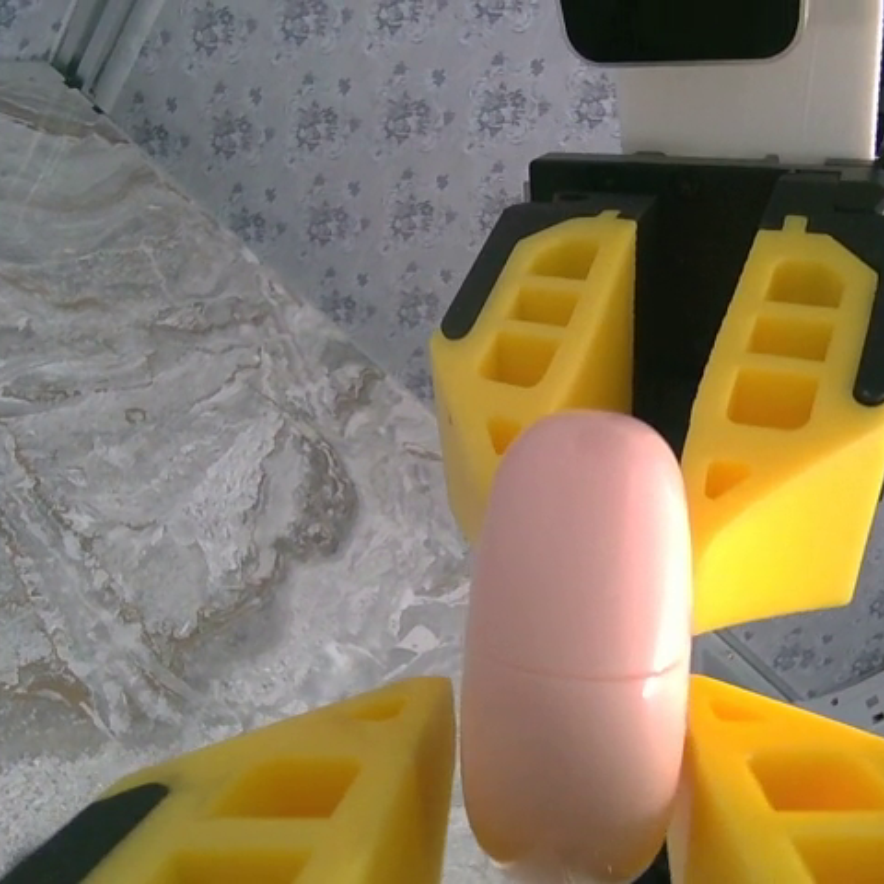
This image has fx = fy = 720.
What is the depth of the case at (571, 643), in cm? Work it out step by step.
Actual span ≈ 2.1 cm
Edge pixels: (466, 636), (690, 652)
Apparent span = √((690 - 466)² + (652 - 636)²) = 225 px
Distance from the camera = focal length · actual span / apparent span = 720 · 2.1 / 225 = 6.7 cm
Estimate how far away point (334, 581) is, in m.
0.481
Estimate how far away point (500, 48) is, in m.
0.596
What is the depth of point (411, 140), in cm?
64.4
